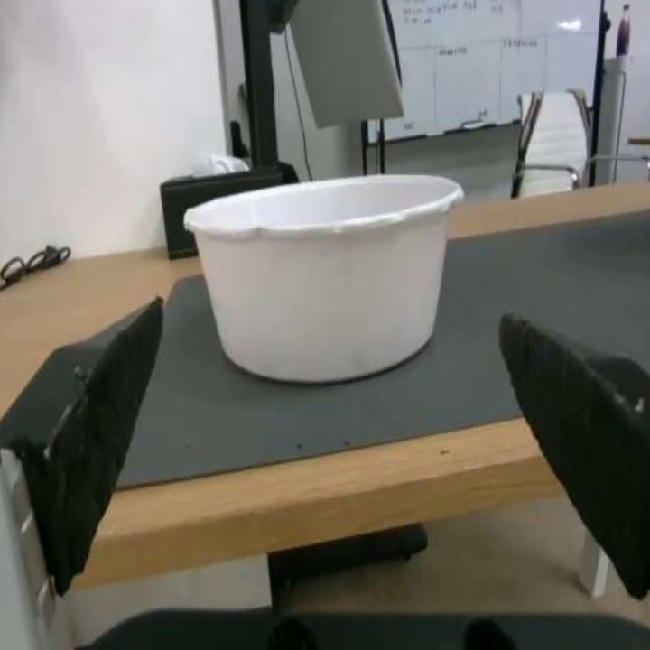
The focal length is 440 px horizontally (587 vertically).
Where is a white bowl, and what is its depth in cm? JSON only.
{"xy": [324, 272], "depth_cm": 28.5}
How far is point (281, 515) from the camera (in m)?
0.240
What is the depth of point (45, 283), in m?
0.690
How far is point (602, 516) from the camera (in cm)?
8.8
